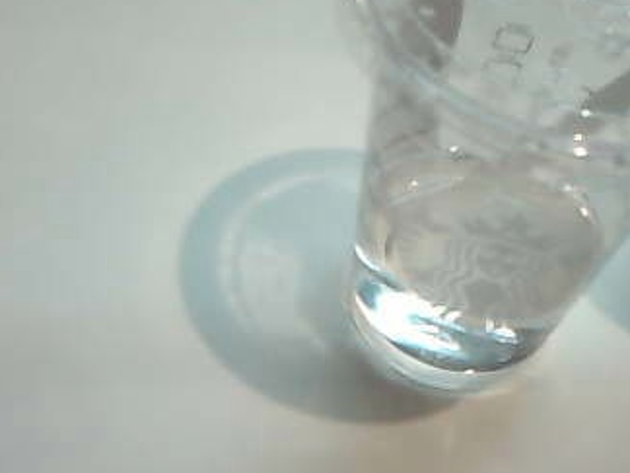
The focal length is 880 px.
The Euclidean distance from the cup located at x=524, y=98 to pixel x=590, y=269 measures 4.4 centimeters.
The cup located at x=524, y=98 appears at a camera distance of 20.0 centimeters.
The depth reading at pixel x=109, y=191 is 27.7 centimeters.
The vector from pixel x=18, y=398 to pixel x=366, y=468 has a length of 8.8 centimeters.
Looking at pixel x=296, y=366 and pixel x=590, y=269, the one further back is pixel x=296, y=366.
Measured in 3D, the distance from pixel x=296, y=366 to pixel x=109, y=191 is 8.2 centimeters.
